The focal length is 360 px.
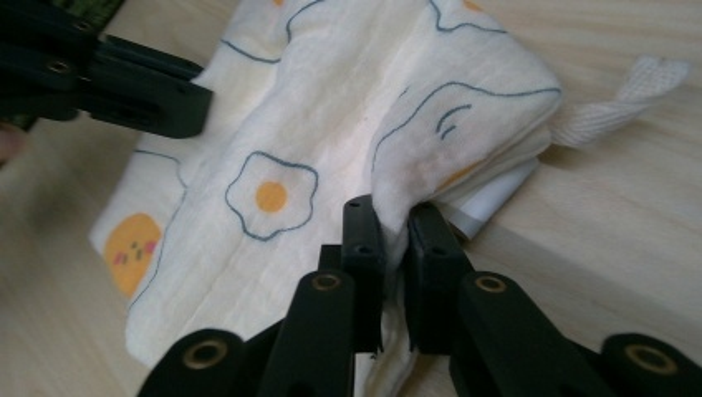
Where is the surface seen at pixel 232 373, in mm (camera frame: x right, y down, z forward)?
(-16, 24, 49)

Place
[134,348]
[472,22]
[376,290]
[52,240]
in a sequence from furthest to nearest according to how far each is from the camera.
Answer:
[52,240]
[134,348]
[472,22]
[376,290]

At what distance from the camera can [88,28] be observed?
0.139 meters

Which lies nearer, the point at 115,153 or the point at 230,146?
the point at 230,146

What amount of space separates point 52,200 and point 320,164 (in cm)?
18.7

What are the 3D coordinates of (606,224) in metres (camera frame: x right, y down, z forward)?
(0.066, 0.007, 0.093)

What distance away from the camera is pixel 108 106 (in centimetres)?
13.0

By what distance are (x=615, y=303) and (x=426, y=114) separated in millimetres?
66

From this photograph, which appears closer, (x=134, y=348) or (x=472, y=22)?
(x=472, y=22)

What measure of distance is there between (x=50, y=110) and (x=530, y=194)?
0.509 ft

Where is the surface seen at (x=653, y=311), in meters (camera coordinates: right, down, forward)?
(0.071, 0.027, 0.084)

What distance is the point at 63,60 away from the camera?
0.402 ft

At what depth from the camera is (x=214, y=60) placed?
0.501 ft

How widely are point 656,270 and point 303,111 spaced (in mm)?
106

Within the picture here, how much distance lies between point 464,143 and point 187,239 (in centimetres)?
9.6

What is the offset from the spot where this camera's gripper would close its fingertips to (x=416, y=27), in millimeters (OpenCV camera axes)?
(12, -60, 1)

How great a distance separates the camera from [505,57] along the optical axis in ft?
0.297

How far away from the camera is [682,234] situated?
8.6 cm

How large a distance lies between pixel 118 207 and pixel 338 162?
0.126m

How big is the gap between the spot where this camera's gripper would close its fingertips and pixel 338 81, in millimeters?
47

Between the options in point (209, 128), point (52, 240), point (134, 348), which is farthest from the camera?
point (52, 240)

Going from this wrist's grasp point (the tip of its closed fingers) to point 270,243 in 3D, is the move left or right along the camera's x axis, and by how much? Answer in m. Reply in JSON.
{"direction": "left", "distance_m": 0.034}

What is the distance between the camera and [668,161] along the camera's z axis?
0.091 meters

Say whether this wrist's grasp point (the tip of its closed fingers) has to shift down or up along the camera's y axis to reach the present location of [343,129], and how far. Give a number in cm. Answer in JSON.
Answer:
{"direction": "up", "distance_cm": 2.9}

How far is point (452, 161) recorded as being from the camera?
86 mm

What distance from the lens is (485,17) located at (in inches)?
3.99
